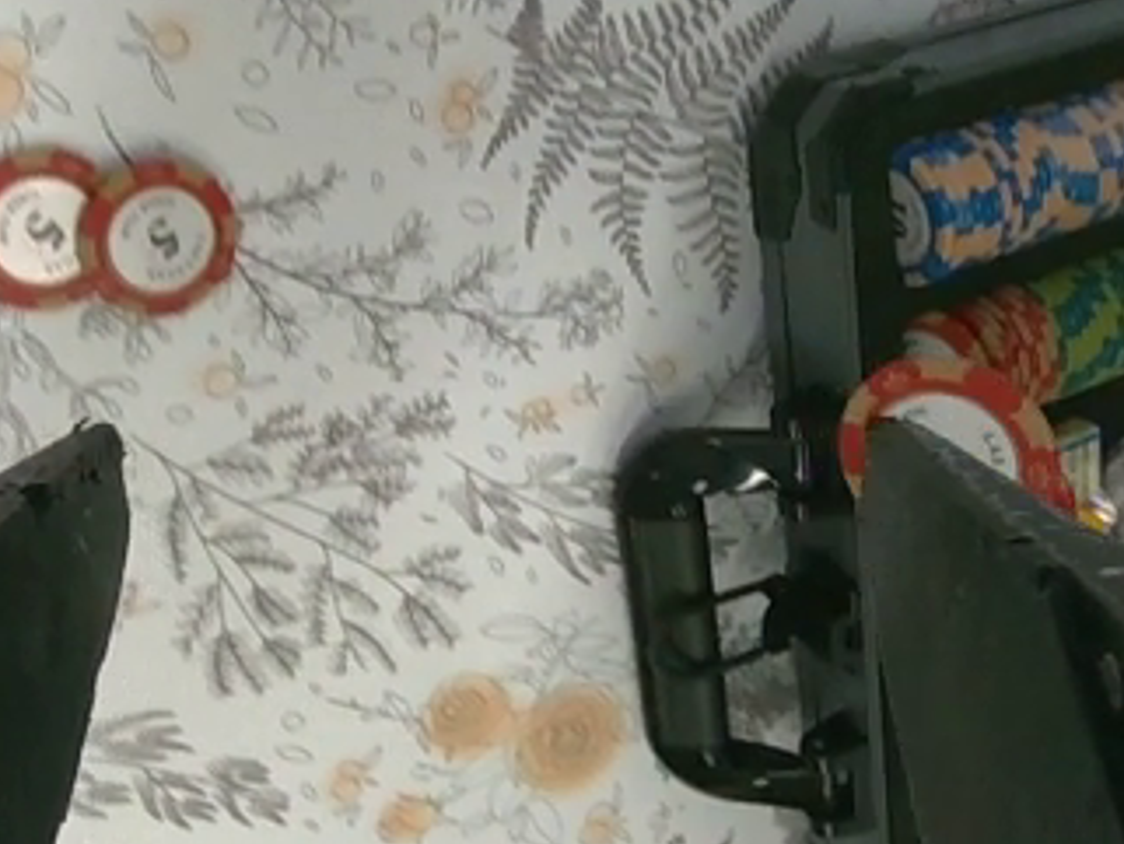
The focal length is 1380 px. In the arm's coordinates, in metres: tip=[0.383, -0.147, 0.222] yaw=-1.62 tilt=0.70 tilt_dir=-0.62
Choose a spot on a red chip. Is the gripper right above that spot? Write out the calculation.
Red chip: pixel (162, 215)
Spot straight below the gripper: (133, 144)
Offset right in the image ≈ 0.005 m
Offset up in the image ≈ -0.018 m
Image right, in the arm's axes = (cos(yaw), sin(yaw)) = (cos(-1.62), sin(-1.62)) = (-0.049, -0.999)
Image up, in the arm's axes = (-sin(yaw), cos(yaw)) = (0.999, -0.049)
Move = offset right × image right + offset up × image up = 0.005 × (-0.049, -0.999) + (-0.018) × (0.999, -0.049) = (-0.018, -0.004) m
Goal = tip + move = (0.383, -0.147) + (-0.018, -0.004) = (0.365, -0.151) m
Distance to move = √((-0.018)² + (-0.004)²) = 0.018 m
Lined up (within 0.02 m)? 0.018 < 0.02, so yes
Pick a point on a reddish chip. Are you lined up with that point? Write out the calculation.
Reddish chip: pixel (22, 204)
Spot straight below the gripper: (133, 144)
Offset right in the image ≈ -0.027 m
Offset up in the image ≈ -0.012 m
Image right, in the arm's axes = (cos(yaw), sin(yaw)) = (cos(-1.62), sin(-1.62)) = (-0.049, -0.999)
Image up, in the arm's axes = (-sin(yaw), cos(yaw)) = (0.999, -0.049)
Move = offset right × image right + offset up × image up = -0.027 × (-0.049, -0.999) + (-0.012) × (0.999, -0.049) = (-0.011, 0.028) m
Goal = tip + move = (0.383, -0.147) + (-0.011, 0.028) = (0.372, -0.119) m
Distance to move = √((-0.011)² + 0.028²) = 0.030 m
Lined up (within 0.02 m)? 0.030 ≥ 0.02, so no
